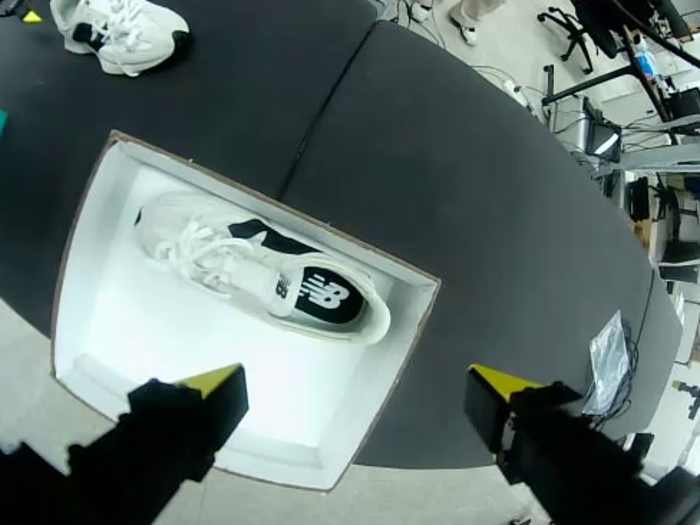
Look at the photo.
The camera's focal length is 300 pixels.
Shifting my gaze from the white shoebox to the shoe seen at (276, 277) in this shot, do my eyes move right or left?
right

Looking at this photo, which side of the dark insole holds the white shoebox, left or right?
left

